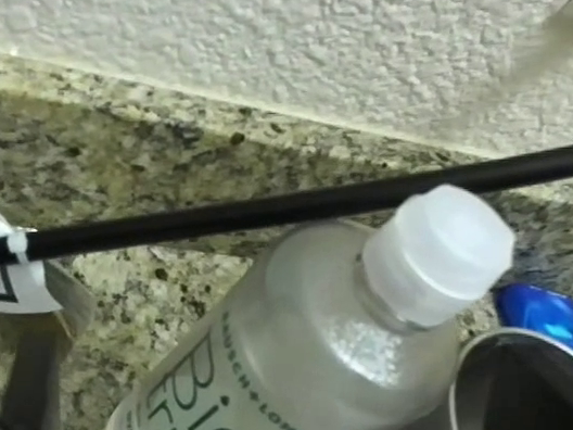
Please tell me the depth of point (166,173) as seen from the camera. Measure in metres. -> Somewhere near 0.316 metres.
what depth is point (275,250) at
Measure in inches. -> I'd estimate 8.4 inches.
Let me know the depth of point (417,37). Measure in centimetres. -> I'd estimate 31.3 centimetres.
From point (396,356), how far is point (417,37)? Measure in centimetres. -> That's roughly 15.0 centimetres.
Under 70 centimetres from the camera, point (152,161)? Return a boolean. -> True
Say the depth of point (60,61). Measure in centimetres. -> About 28.0 centimetres.
